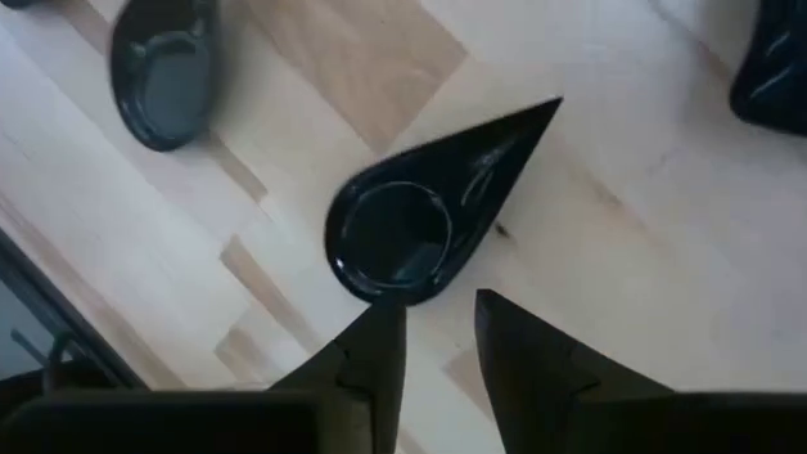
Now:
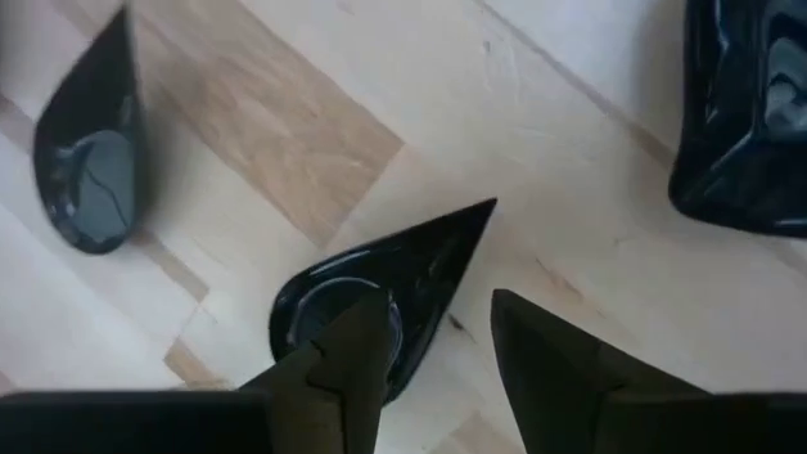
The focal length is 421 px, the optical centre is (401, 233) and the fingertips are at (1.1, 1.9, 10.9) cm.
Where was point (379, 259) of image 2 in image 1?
[433, 164]
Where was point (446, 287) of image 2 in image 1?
[497, 194]
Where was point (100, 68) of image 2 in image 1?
out of view
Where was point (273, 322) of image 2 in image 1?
[330, 219]
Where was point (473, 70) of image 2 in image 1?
out of view
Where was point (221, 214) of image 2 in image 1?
[284, 117]
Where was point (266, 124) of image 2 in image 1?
[336, 30]
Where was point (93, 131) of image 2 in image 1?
[166, 31]
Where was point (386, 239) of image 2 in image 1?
[439, 142]
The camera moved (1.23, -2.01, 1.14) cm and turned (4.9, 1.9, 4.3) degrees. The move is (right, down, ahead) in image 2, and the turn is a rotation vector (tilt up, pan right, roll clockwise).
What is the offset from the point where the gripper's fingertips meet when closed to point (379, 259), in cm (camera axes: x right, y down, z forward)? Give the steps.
Same point in image 1: (433, 164)
Lens distortion: small
Without the rotation = (433, 164) rotated by (-4.9, -1.9, -4.3) degrees = (415, 199)
Shift in y = 199 - 259 = -60 px
Pixels from centre = 199 - 233 = -34 px
Depth = (focal length * move down - pixels from centre * move ahead) / shift = (421 * (-2.01) - (-34) * 1.14) / (-60) = (-846.21 - (-38.76)) / (-60) = -807.45 / (-60) = 13.5 cm
Right of the camera = (x - centre x) * depth / focal length = (379 - 401) * 13.5 / 421 = -0.7 cm
Down from the camera = (y - centre y) * depth / focal length = (259 - 233) * 13.5 / 421 = 0.8 cm
Offset = (right, down, depth) - fingertips = (-0.7, 0.8, 13.5) - (1.1, 1.9, 10.9) = (-1.8, -1.1, 2.6) cm
Would the fingertips close on that exact spot? no
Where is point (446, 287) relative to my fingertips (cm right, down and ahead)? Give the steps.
Same point in image 1: (497, 194)
Lens distortion: small
Without the rotation = (497, 194) rotated by (-4.9, -1.9, -4.3) degrees = (480, 224)
Shift in y = 224 - 287 = -63 px
Pixels from centre = 224 - 233 = -9 px
Depth = (focal length * move down - pixels from centre * move ahead) / shift = (421 * (-2.01) - (-9) * 1.14) / (-63) = (-846.21 - (-10.26)) / (-63) = -835.95 / (-63) = 13.3 cm
Right of the camera = (x - centre x) * depth / focal length = (446 - 401) * 13.3 / 421 = 1.4 cm
Down from the camera = (y - centre y) * depth / focal length = (287 - 233) * 13.3 / 421 = 1.7 cm
Offset = (right, down, depth) - fingertips = (1.4, 1.7, 13.3) - (1.1, 1.9, 10.9) = (0.3, -0.2, 2.4) cm
Would the fingertips close on that exact spot? no
